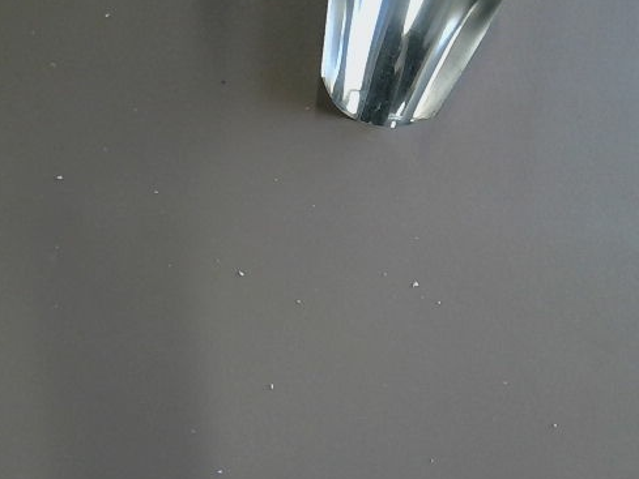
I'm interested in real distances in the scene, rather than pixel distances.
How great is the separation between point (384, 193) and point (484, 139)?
0.066m

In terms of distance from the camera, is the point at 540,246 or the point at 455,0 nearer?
the point at 455,0

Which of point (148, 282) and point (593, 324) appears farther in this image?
point (593, 324)

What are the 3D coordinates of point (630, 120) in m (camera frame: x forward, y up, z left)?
(0.363, 0.070, -0.181)

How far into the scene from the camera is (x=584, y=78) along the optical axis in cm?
35.9

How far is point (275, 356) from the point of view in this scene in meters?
0.354

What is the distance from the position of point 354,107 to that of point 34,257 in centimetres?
20.2

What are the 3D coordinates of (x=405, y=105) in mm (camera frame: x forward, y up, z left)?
(334, 74, -47)

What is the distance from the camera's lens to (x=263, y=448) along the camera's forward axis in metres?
0.357

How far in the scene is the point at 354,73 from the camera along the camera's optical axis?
0.331 meters

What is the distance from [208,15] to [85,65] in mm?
76

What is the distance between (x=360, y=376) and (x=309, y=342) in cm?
3.6

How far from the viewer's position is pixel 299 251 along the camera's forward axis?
13.85 inches

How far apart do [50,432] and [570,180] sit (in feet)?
1.109

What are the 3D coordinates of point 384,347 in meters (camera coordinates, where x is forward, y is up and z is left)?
(0.359, -0.064, -0.038)

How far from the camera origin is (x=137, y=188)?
1.122ft

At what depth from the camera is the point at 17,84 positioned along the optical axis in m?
0.333

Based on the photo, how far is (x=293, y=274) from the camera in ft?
1.155

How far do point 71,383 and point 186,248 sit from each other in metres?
0.104

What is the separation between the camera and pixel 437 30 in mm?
328
